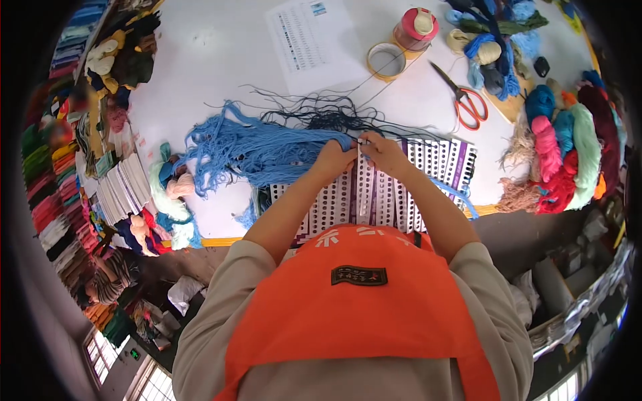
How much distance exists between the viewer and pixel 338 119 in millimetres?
490

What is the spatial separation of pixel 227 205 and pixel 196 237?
0.990ft

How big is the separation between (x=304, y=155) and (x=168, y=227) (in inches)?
31.39

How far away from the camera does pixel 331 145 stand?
0.438 meters

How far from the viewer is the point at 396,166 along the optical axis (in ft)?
1.307

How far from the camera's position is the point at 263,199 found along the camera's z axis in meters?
0.585

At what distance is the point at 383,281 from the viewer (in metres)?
0.204

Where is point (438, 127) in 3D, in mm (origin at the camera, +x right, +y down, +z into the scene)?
(286, -195, 450)

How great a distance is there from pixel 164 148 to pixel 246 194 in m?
0.435

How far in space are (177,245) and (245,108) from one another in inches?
29.33

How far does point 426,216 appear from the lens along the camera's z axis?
1.182ft

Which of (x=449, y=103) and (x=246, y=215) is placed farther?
(x=246, y=215)

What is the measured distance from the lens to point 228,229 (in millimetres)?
743

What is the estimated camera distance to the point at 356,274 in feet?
0.694

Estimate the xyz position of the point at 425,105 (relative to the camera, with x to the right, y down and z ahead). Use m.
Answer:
(0.246, -0.244, 0.434)

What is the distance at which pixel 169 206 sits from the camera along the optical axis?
0.648 m

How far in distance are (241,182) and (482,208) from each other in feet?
2.574

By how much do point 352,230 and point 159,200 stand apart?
0.789 m

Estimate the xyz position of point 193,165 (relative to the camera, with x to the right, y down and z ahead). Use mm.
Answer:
(-491, -138, 629)
